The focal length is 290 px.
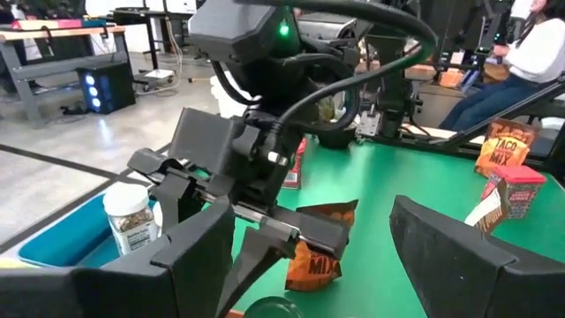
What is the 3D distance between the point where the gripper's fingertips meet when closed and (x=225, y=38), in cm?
11.8

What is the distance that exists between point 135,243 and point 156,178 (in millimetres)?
159

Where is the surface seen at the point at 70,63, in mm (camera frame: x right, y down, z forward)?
(-2444, -1125, 3213)

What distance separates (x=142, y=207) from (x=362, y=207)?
35.7cm

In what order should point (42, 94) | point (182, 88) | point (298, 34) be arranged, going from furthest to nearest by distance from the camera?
1. point (182, 88)
2. point (42, 94)
3. point (298, 34)

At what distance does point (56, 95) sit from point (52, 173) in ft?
5.708

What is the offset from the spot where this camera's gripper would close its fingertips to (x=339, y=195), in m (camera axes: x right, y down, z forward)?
(0.093, 0.044, 0.435)

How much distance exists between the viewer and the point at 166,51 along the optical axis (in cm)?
537.0

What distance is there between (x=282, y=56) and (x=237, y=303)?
283 mm

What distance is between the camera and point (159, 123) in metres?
3.117

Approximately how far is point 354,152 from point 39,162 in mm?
2639

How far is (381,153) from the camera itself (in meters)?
0.706

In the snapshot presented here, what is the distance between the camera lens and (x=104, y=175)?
2.138 m

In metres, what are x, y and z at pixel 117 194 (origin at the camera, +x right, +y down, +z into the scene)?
(-0.197, 0.038, 0.334)

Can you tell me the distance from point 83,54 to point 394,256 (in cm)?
427.8

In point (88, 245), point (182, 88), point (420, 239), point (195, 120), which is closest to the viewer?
point (420, 239)

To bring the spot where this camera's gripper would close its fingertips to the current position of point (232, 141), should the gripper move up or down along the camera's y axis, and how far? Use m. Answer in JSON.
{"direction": "up", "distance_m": 0.031}

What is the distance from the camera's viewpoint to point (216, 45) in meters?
0.173

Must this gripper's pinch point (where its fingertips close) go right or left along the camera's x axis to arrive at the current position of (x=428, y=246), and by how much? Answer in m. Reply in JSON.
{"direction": "right", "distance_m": 0.031}

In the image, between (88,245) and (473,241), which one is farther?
(88,245)

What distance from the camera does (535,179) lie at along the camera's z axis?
46.7cm

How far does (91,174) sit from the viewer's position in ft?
6.964

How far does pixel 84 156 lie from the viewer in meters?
2.374

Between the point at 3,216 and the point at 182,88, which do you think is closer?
the point at 3,216

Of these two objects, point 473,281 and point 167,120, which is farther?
point 167,120

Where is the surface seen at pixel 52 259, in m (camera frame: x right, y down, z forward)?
(-0.282, 0.117, 0.342)

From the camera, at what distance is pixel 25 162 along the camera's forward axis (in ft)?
7.323
